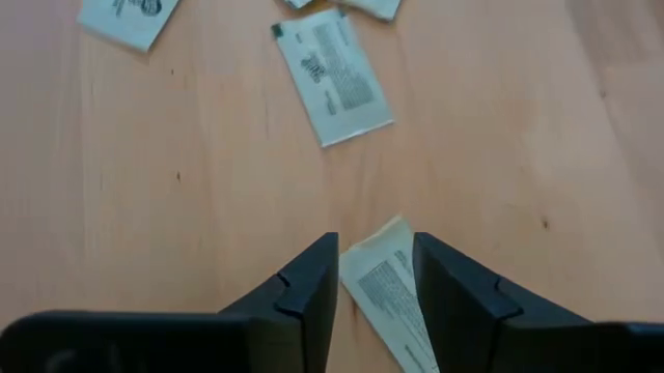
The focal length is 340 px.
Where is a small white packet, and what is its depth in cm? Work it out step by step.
Location: (337, 84)
Edges: (298, 88), (367, 59)
Apparent size = √((367 − 298)² + (88 − 59)²) = 75 px
True size ≈ 3.4 cm
Distance from the camera = focal length × true size / apparent size = 340 × 3.4 / 75 = 15.4 cm
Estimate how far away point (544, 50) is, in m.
0.162
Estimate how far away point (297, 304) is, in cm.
6.2
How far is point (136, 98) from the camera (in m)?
0.136
